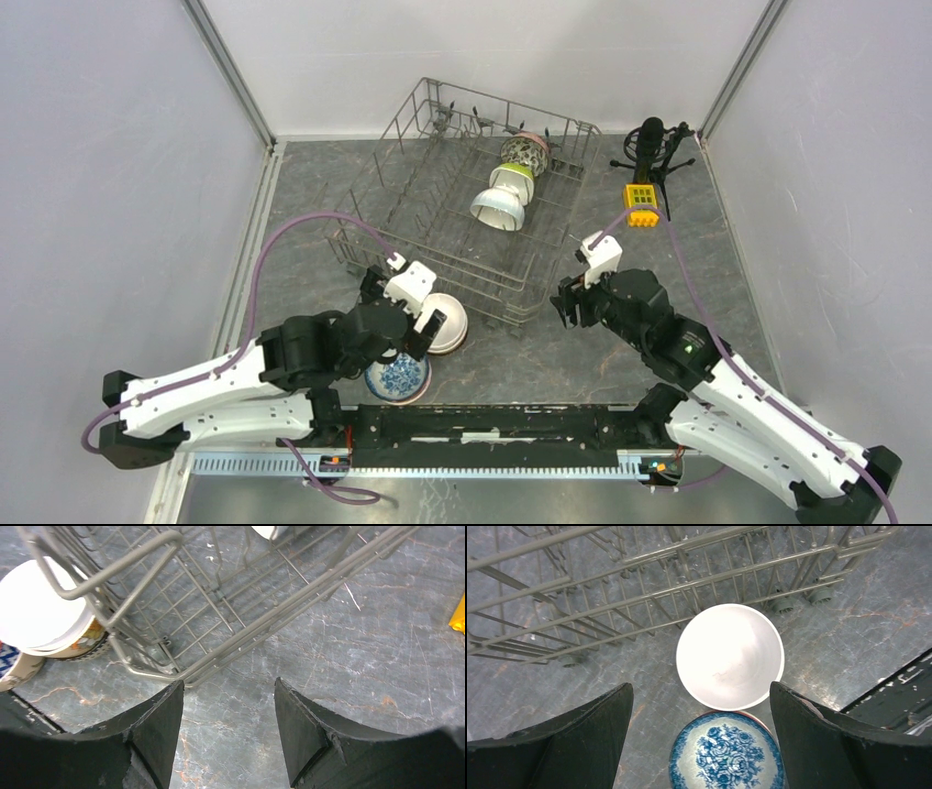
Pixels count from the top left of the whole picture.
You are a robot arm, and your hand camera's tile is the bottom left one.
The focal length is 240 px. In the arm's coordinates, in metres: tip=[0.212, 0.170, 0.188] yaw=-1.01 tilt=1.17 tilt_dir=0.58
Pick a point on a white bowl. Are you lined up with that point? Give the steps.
White bowl: at (38, 608)
Spot straight below the gripper: (236, 706)
Offset right in the picture: about -0.211 m
Offset up in the picture: about 0.097 m
Picture right, in the arm's axes = (cos(yaw), sin(yaw)) = (cos(-1.01), sin(-1.01)) = (0.532, -0.847)
Picture up, in the arm's axes = (-sin(yaw), cos(yaw)) = (0.847, 0.532)
Move = offset right * picture right + offset up * picture up = -0.211 * (0.532, -0.847) + 0.097 * (0.847, 0.532) = (-0.030, 0.230) m
New position = tip + move = (0.212, 0.170) + (-0.030, 0.230) = (0.182, 0.400) m
Length of the move = sqrt((-0.030)^2 + 0.230^2) = 0.232 m
Lined up (within 0.02 m)? 0.232 >= 0.02, so no
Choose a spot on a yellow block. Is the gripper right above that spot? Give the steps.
Yellow block: at (459, 616)
Spot straight below the gripper: (236, 706)
Offset right in the picture: about 0.308 m
Offset up in the picture: about 0.120 m
Picture right, in the arm's axes = (cos(yaw), sin(yaw)) = (cos(-1.01), sin(-1.01)) = (0.532, -0.847)
Picture up, in the arm's axes = (-sin(yaw), cos(yaw)) = (0.847, 0.532)
Move = offset right * picture right + offset up * picture up = 0.308 * (0.532, -0.847) + 0.120 * (0.847, 0.532) = (0.265, -0.197) m
New position = tip + move = (0.212, 0.170) + (0.265, -0.197) = (0.477, -0.027) m
Length of the move = sqrt(0.265^2 + (-0.197)^2) = 0.330 m
Lined up (within 0.02 m)? 0.330 >= 0.02, so no
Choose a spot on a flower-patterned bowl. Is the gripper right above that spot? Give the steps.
Flower-patterned bowl: at (82, 644)
Spot straight below the gripper: (236, 706)
Offset right in the picture: about -0.173 m
Offset up in the picture: about 0.064 m
Picture right, in the arm's axes = (cos(yaw), sin(yaw)) = (cos(-1.01), sin(-1.01)) = (0.532, -0.847)
Picture up, in the arm's axes = (-sin(yaw), cos(yaw)) = (0.847, 0.532)
Move = offset right * picture right + offset up * picture up = -0.173 * (0.532, -0.847) + 0.064 * (0.847, 0.532) = (-0.038, 0.181) m
New position = tip + move = (0.212, 0.170) + (-0.038, 0.181) = (0.174, 0.351) m
Length of the move = sqrt((-0.038)^2 + 0.181^2) = 0.185 m
Lined up (within 0.02 m)? 0.185 >= 0.02, so no
